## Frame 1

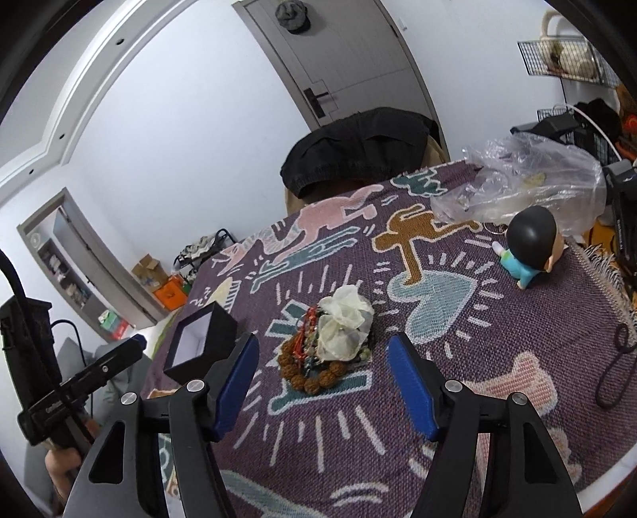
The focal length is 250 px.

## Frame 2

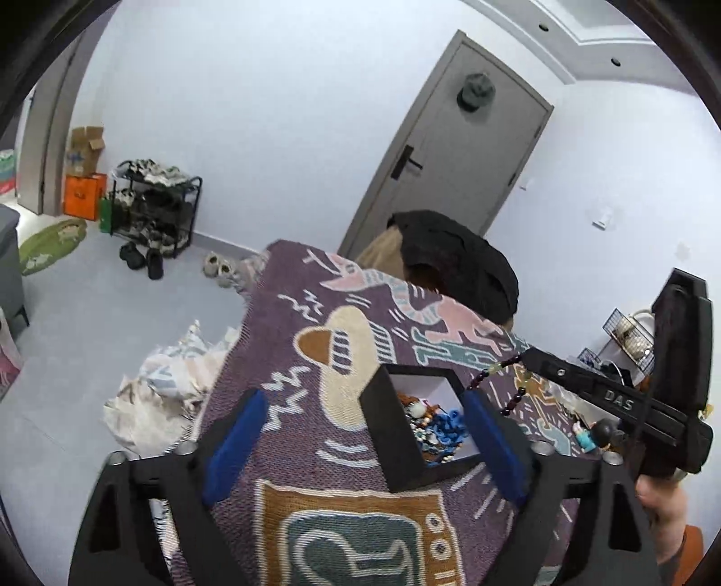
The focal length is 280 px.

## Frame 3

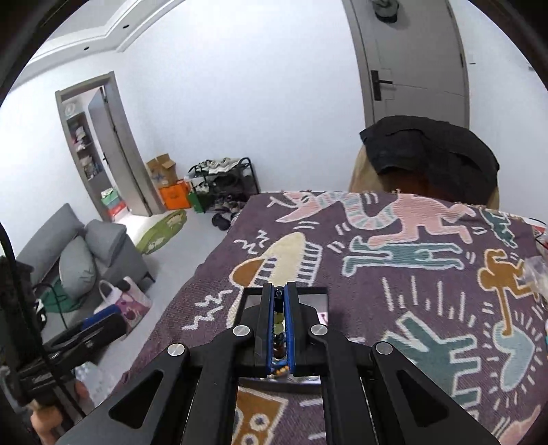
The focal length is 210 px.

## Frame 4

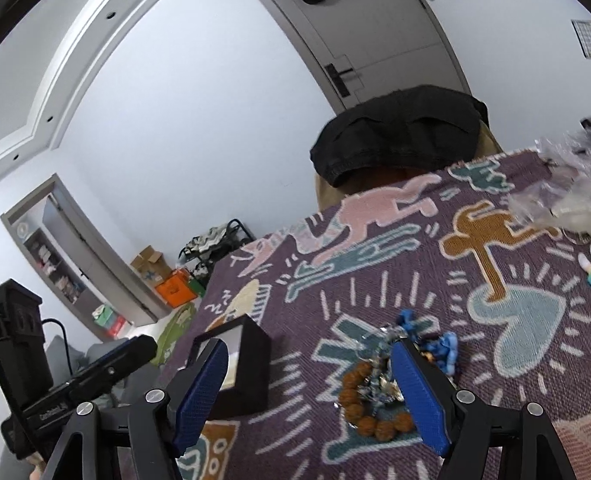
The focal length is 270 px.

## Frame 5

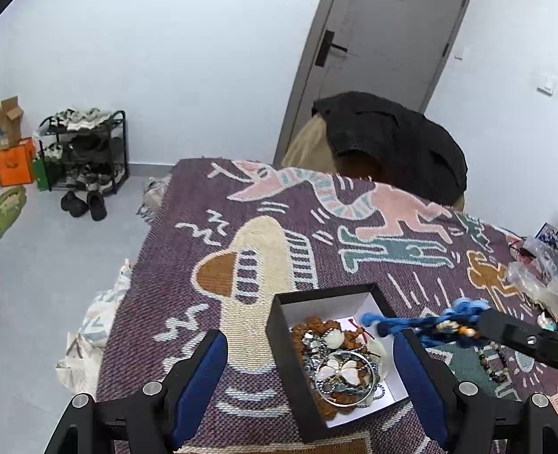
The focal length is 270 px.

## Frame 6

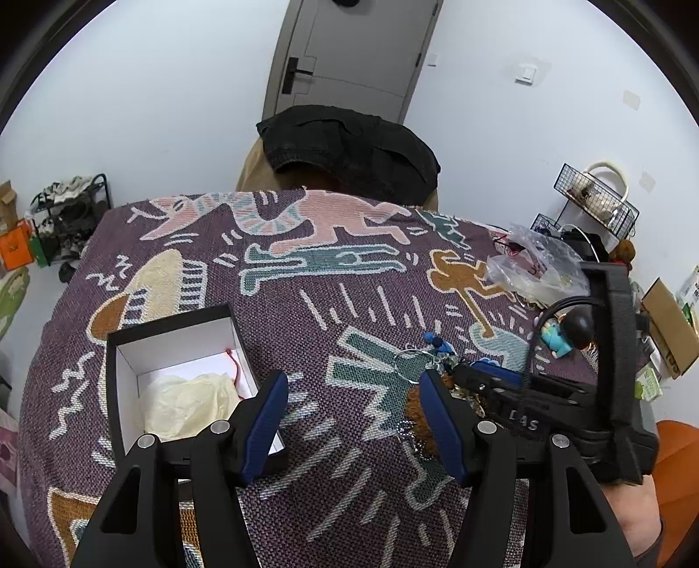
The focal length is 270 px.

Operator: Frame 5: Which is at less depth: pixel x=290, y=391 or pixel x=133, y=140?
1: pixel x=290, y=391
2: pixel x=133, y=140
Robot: 1
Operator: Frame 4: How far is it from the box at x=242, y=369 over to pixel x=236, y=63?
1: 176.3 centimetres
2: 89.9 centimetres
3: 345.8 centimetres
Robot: 1
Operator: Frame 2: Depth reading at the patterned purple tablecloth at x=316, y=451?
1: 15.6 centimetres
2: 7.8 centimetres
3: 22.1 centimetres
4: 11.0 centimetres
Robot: 3
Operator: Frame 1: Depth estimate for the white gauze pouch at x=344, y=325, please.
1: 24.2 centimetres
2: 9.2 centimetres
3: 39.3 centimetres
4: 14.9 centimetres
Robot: 1
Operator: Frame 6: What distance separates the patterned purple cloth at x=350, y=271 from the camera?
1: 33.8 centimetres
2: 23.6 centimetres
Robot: 1
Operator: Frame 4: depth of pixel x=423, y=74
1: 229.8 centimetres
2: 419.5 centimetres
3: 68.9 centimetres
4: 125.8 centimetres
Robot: 4
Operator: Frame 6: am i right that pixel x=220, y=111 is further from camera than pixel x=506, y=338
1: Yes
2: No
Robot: 1
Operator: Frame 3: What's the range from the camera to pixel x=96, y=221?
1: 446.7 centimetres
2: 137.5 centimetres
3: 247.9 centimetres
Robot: 2
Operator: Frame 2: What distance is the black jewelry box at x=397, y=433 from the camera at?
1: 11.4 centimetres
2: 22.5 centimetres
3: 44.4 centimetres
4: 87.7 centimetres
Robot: 2
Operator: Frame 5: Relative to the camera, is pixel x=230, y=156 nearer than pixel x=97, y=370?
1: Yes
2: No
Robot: 2
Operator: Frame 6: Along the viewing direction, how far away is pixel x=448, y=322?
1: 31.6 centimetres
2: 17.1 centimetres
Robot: 1
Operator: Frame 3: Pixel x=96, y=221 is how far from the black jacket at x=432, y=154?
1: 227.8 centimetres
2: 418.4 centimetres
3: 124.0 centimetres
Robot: 1
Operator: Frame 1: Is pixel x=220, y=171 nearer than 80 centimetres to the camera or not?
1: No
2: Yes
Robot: 1
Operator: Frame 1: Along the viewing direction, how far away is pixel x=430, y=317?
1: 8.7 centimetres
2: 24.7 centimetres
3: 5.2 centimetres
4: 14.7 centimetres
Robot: 2
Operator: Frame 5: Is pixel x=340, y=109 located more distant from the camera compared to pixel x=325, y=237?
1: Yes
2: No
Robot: 1
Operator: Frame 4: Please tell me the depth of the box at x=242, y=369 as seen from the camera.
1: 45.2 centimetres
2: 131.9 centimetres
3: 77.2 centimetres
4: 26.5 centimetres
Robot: 4
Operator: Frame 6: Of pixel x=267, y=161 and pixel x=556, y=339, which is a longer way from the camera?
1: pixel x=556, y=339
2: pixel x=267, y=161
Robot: 2
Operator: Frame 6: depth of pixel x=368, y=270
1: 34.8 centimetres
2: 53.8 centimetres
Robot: 1
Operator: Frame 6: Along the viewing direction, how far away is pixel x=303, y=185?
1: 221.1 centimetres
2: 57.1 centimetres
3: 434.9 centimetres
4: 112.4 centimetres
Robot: 2
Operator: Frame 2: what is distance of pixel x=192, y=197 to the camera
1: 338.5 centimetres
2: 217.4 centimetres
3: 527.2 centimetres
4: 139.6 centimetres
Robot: 4
